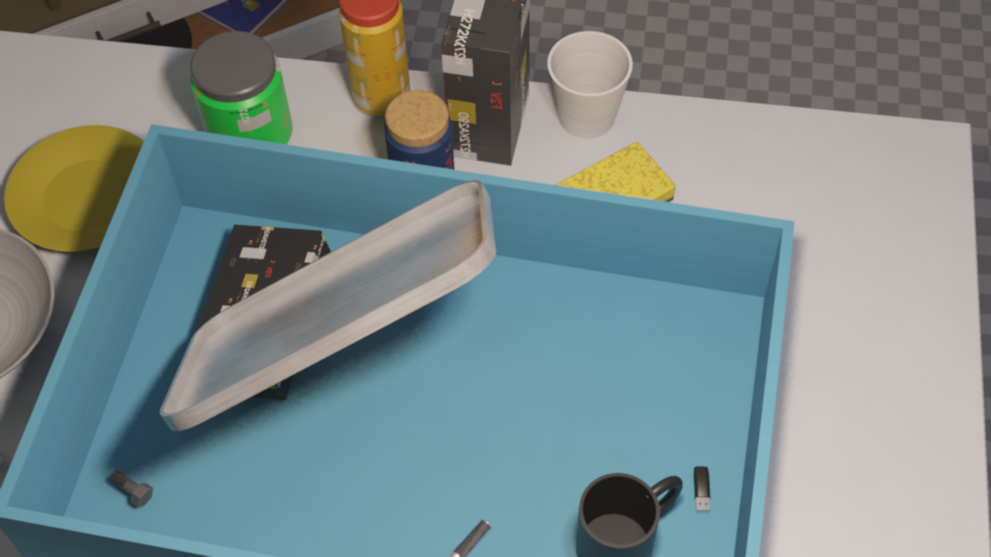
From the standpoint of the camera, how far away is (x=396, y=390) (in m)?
1.330

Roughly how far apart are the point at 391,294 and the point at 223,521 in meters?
0.282

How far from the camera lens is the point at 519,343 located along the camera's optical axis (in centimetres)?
135.4

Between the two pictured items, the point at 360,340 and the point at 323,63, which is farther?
the point at 323,63

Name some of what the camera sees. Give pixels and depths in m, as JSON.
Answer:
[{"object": "plate", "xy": [71, 186], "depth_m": 1.459}, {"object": "mug", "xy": [622, 515], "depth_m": 1.256}]

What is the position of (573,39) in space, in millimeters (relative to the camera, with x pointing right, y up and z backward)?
(78, 241, -1452)

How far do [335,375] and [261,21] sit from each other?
1.350m

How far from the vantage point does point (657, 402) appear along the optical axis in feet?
4.326

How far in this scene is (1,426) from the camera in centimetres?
132.0

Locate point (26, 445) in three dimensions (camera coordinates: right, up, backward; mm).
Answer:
(-382, -136, -1176)

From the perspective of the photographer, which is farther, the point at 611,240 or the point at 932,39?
the point at 932,39

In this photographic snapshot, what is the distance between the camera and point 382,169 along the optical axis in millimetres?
1323

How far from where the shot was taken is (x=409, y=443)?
130.1 cm

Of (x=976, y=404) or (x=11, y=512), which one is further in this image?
(x=976, y=404)

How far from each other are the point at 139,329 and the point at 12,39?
41.4 centimetres

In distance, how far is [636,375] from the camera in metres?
1.334

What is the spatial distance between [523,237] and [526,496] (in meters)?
0.252

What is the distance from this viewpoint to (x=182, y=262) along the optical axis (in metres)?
1.409
